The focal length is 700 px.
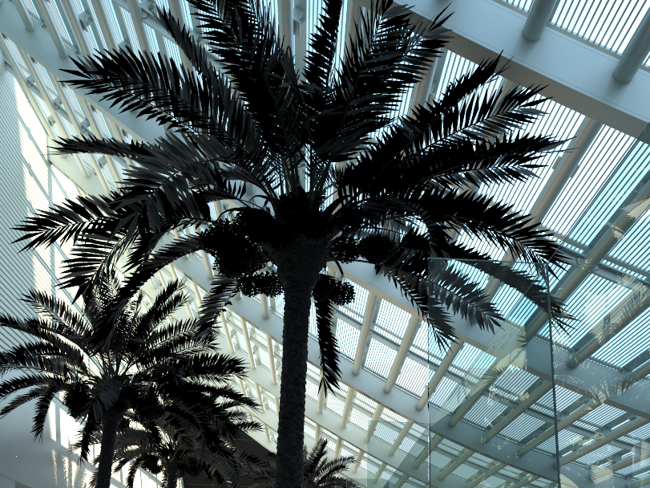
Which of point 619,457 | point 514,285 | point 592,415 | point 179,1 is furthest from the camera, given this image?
point 179,1

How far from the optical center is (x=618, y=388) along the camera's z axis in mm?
2168

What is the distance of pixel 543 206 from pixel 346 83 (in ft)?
13.2

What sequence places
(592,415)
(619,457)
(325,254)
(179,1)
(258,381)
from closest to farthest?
(619,457), (592,415), (325,254), (179,1), (258,381)

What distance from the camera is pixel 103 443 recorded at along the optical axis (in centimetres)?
1146

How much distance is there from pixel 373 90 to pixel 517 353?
3633 mm

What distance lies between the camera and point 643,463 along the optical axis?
193 centimetres

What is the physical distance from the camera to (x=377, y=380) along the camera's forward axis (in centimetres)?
1820

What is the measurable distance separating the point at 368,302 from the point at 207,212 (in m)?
8.00

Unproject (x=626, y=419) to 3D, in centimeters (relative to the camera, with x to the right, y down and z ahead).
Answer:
(93, 53, 208)

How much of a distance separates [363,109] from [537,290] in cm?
351

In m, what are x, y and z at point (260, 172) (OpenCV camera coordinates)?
(-0.58, -0.62, 6.64)

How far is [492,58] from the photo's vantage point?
735 centimetres

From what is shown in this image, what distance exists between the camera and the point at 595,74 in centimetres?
719

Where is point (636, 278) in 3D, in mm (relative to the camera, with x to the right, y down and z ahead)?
(947, 107, 2148)

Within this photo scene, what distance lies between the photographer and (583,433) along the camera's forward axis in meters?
2.40

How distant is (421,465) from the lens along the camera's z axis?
534 centimetres

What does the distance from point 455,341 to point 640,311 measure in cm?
87

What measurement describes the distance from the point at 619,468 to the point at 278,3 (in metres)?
7.92

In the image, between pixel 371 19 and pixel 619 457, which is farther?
pixel 371 19

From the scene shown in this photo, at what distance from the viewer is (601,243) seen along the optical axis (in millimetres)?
2452

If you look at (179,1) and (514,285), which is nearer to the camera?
(514,285)
